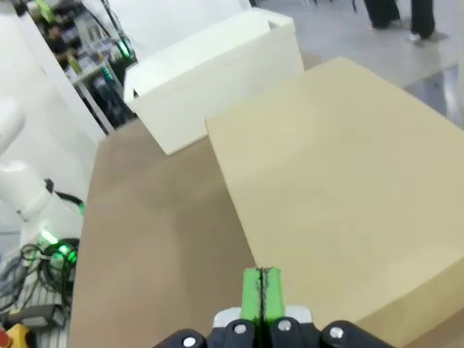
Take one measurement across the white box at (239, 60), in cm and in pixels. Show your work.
True span ≈ 32.1 cm
Opposite edges: (139, 117), (295, 30)
Span in the image = √((295 − 139)² + (117 − 30)²) = 179 px
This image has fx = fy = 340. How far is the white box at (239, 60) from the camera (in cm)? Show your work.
Depth = focal length × true span ÷ span in the image = 340 × 32.1 ÷ 179 = 61.0 cm
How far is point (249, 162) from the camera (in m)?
0.335
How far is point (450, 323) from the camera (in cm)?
22.8
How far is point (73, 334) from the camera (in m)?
0.425
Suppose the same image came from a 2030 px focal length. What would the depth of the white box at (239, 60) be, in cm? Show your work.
Depth = focal length × true span ÷ span in the image = 2030 × 32.1 ÷ 179 = 364.0 cm
